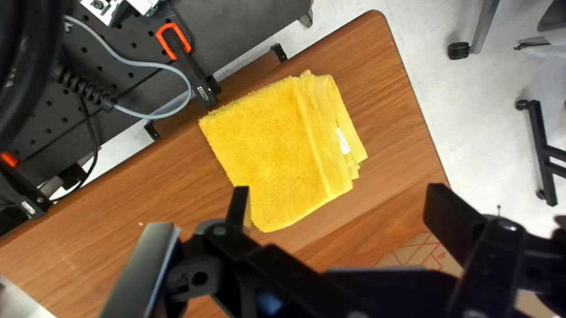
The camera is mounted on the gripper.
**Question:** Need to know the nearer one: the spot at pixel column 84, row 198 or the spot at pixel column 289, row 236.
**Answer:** the spot at pixel column 84, row 198

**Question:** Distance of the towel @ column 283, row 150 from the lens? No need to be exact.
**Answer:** 16 inches

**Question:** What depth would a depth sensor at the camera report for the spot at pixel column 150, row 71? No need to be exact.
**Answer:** 16 inches

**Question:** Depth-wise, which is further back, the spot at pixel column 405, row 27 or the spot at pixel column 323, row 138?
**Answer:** the spot at pixel column 405, row 27

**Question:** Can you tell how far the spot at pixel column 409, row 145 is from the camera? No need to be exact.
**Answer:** 18 inches

